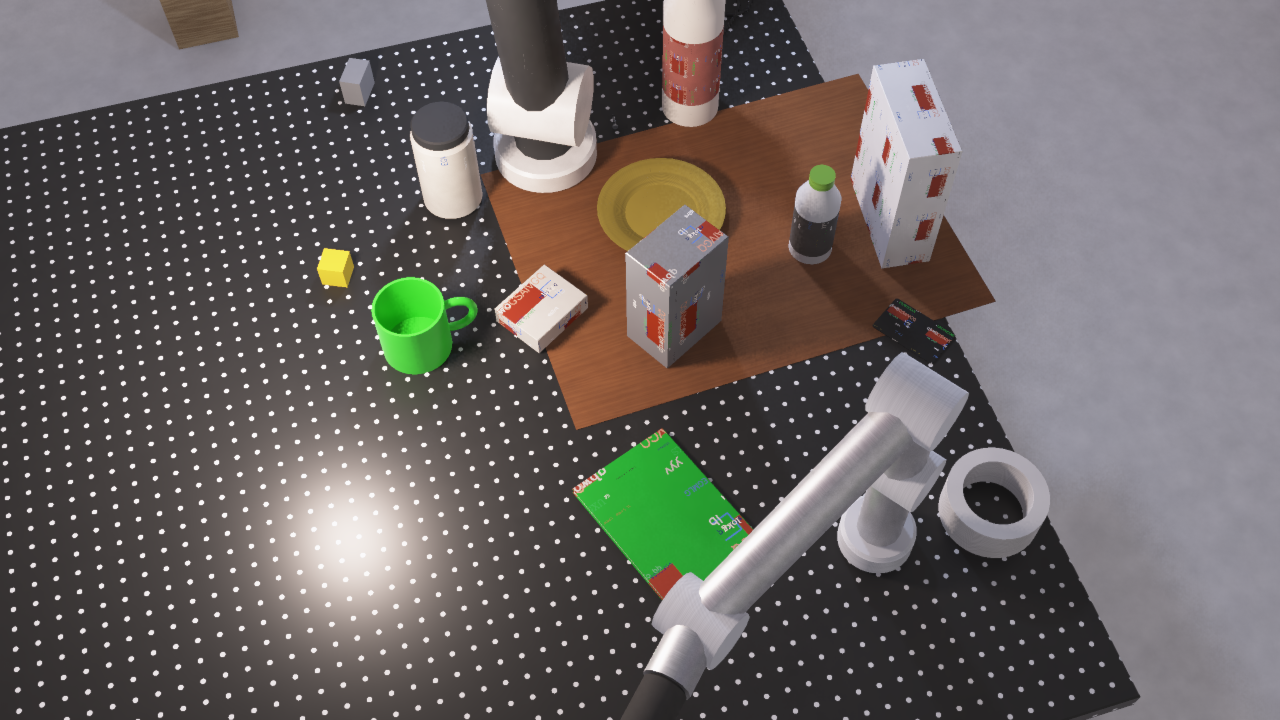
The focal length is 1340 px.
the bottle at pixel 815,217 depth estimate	158 cm
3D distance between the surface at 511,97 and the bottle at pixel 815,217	40 cm
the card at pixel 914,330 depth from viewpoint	161 cm
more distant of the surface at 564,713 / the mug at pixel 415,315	the mug at pixel 415,315
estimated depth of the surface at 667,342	153 cm
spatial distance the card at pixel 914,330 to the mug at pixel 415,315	60 cm
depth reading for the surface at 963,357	159 cm
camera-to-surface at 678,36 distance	165 cm
